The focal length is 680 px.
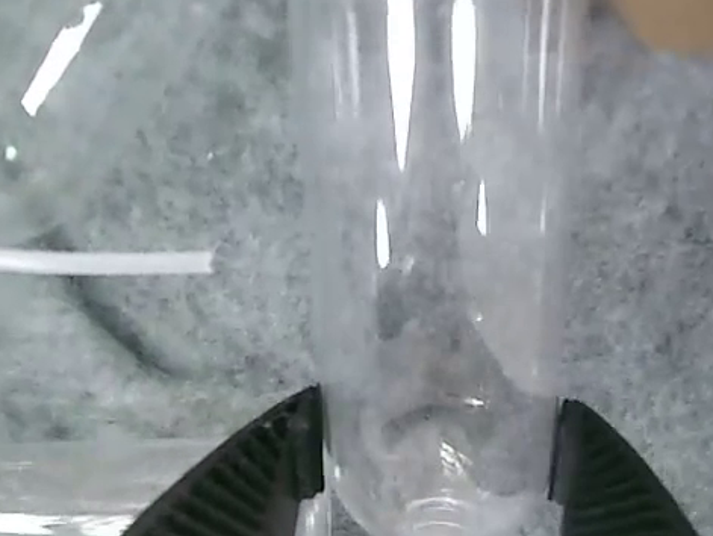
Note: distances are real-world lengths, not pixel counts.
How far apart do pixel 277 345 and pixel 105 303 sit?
35mm

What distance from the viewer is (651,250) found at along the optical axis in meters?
0.136

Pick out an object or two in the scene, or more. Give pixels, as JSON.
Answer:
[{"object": "uncapped bottle", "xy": [433, 215]}]

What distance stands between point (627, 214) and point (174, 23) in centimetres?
9.2

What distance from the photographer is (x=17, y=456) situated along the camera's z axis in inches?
5.81

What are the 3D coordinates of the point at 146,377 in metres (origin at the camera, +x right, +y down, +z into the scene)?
(-0.043, 0.023, 0.143)

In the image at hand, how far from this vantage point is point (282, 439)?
0.115 meters

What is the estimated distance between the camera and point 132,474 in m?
0.149

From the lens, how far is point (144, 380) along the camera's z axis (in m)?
0.143

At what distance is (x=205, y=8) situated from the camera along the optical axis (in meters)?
0.126

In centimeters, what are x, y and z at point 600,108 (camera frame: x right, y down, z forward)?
(4.6, -3.0, 12.9)

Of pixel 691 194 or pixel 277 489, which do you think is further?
pixel 691 194

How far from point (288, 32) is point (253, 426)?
0.230 feet

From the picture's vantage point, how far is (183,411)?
14.5 centimetres

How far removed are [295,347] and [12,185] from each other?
6.1 cm

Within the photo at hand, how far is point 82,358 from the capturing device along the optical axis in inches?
5.59

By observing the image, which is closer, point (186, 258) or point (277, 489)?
point (277, 489)
